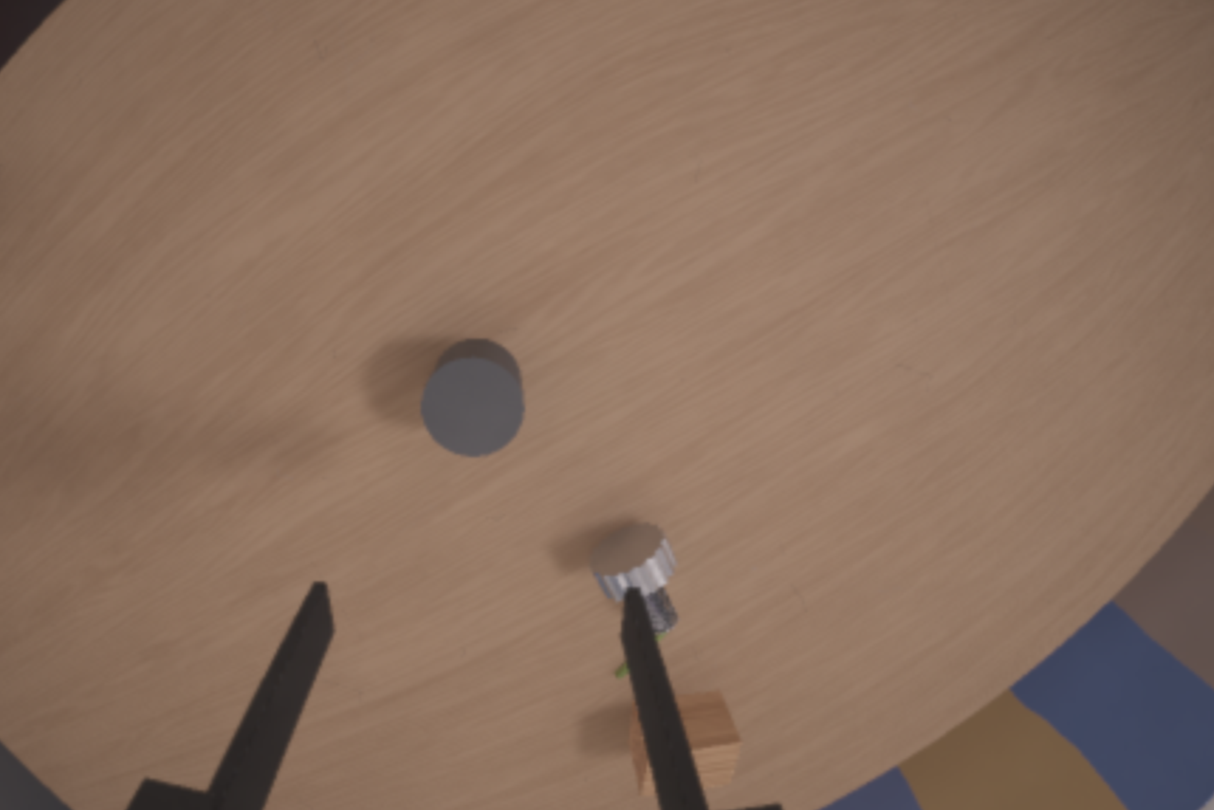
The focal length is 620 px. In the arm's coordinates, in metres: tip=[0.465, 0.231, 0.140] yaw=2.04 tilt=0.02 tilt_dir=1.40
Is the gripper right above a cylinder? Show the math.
Cylinder: at (472, 399)
Going straight down, the gripper lands at: (488, 429)
Gap right in the image ~ -0.004 m
Gap up in the image ~ 0.025 m
Image right, in the arm's axes = (cos(yaw), sin(yaw)) = (cos(2.04), sin(2.04)) = (-0.452, 0.892)
Image up, in the arm's axes = (-sin(yaw), cos(yaw)) = (-0.892, -0.452)
Move = gap right * image right + gap up * image up = -0.004 * (-0.452, 0.892) + 0.025 * (-0.892, -0.452) = (-0.020, -0.015) m
Goal = tip + move = (0.465, 0.231) + (-0.020, -0.015) = (0.445, 0.216) m
Distance to move = sqrt((-0.020)**2 + (-0.015)**2) = 0.025 m
Lined up (within 0.02 m)? 0.025 >= 0.02, so no
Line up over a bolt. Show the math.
Bolt: at (636, 565)
Going straight down, the gripper lands at: (488, 429)
Gap right in the image ~ 0.065 m
Gap up in the image ~ -0.052 m
Image right, in the arm's axes = (cos(yaw), sin(yaw)) = (cos(2.04), sin(2.04)) = (-0.452, 0.892)
Image up, in the arm's axes = (-sin(yaw), cos(yaw)) = (-0.892, -0.452)
Move = gap right * image right + gap up * image up = 0.065 * (-0.452, 0.892) + (-0.052) * (-0.892, -0.452) = (0.017, 0.081) m
Goal = tip + move = (0.465, 0.231) + (0.017, 0.081) = (0.482, 0.312) m
Distance to move = sqrt(0.017**2 + 0.081**2) = 0.083 m
Lined up to begin with (within 0.02 m)? 0.083 >= 0.02, so no
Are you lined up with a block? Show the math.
Block: at (704, 738)
Going straight down, the gripper lands at: (488, 429)
Gap right in the image ~ 0.115 m
Gap up in the image ~ -0.168 m
Image right, in the arm's axes = (cos(yaw), sin(yaw)) = (cos(2.04), sin(2.04)) = (-0.452, 0.892)
Image up, in the arm's axes = (-sin(yaw), cos(yaw)) = (-0.892, -0.452)
Move = gap right * image right + gap up * image up = 0.115 * (-0.452, 0.892) + (-0.168) * (-0.892, -0.452) = (0.098, 0.179) m
Goal = tip + move = (0.465, 0.231) + (0.098, 0.179) = (0.563, 0.410) m
Distance to move = sqrt(0.098**2 + 0.179**2) = 0.204 m
Lined up (within 0.02 m)? 0.204 >= 0.02, so no
